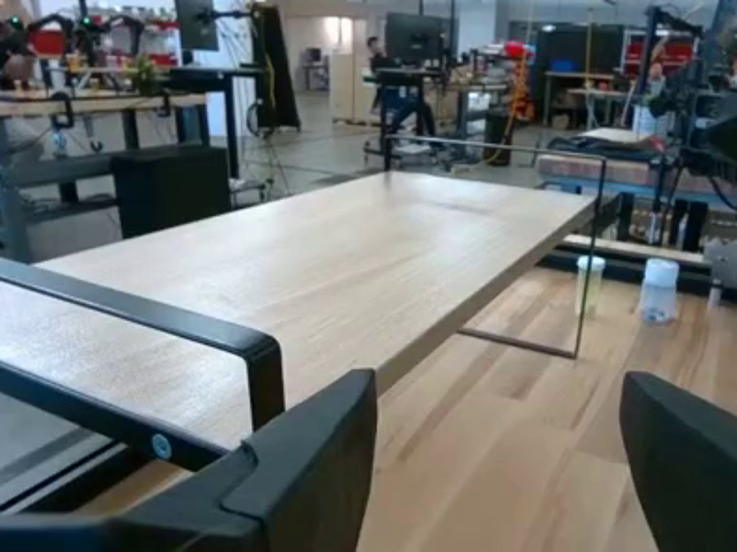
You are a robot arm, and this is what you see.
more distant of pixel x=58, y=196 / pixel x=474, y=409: pixel x=58, y=196
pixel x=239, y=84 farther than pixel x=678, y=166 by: 3.07 metres
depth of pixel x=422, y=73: 4.06 metres
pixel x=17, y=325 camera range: 0.24 metres
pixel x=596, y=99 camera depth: 4.05 metres
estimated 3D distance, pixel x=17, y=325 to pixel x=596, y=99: 4.36 metres
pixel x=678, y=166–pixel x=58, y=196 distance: 3.36 metres
